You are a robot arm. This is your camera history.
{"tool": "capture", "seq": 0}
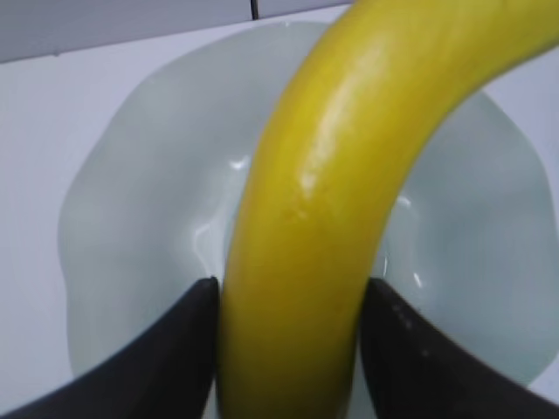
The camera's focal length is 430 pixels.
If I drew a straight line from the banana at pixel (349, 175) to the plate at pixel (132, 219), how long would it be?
~6.1 inches
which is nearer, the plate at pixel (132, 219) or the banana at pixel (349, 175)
Closer: the banana
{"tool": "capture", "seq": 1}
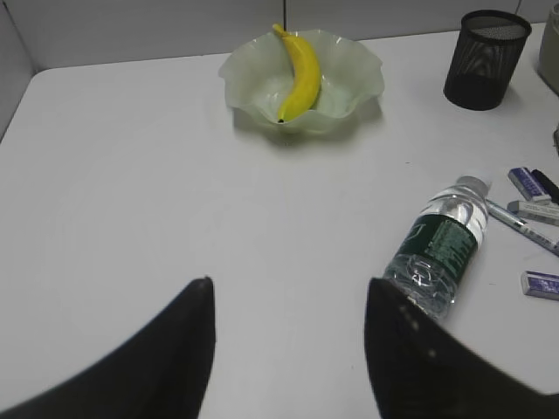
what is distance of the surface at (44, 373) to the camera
13.9 inches or so.
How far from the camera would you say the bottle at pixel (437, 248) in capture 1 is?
The bottle at pixel (437, 248) in capture 1 sits about 14.3 inches away.
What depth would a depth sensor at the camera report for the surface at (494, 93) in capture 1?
Close to 22.3 inches.
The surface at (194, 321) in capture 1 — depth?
It's 3.8 inches away.
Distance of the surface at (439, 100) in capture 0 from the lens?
About 3.7 inches from the camera.
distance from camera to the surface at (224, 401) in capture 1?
13.2 inches.
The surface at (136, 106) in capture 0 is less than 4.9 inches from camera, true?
No
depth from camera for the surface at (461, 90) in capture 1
Its depth is about 22.8 inches.
